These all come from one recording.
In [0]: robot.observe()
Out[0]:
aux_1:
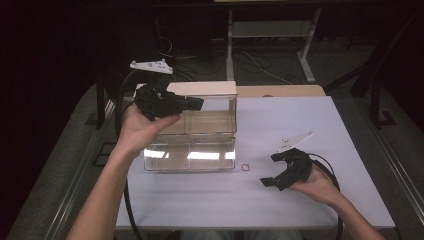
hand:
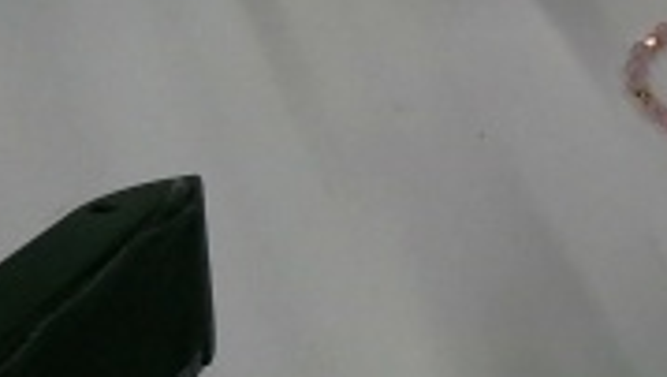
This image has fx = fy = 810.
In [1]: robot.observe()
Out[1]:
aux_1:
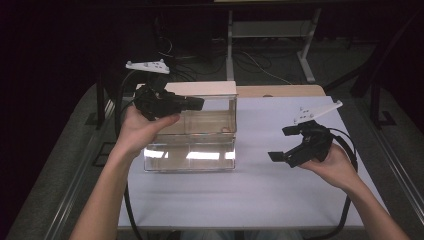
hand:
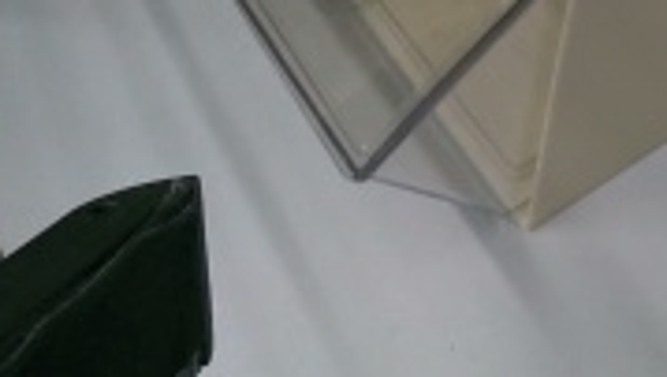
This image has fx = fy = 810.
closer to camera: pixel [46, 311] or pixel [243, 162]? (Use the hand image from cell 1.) pixel [46, 311]
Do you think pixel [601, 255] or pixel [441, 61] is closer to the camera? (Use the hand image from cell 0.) pixel [601, 255]
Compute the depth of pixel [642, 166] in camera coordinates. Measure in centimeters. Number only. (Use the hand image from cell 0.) 16.9
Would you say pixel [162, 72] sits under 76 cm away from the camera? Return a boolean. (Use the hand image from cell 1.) True
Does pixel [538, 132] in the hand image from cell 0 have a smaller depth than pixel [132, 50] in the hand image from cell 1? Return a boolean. True
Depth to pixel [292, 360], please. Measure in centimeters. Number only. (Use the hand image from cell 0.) 18.2
